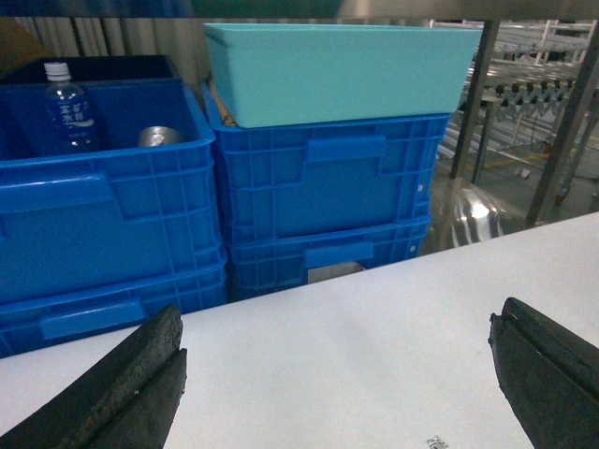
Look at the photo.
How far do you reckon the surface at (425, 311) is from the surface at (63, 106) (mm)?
It's about 628 mm.
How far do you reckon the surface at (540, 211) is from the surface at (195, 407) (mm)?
It's about 1249 mm.
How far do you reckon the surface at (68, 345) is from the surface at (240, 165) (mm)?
It's about 283 mm.
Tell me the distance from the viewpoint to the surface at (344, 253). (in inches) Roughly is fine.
Estimated at 22 in.
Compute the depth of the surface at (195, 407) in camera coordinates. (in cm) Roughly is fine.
Estimated at 36 cm.
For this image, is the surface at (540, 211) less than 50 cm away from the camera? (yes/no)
No.
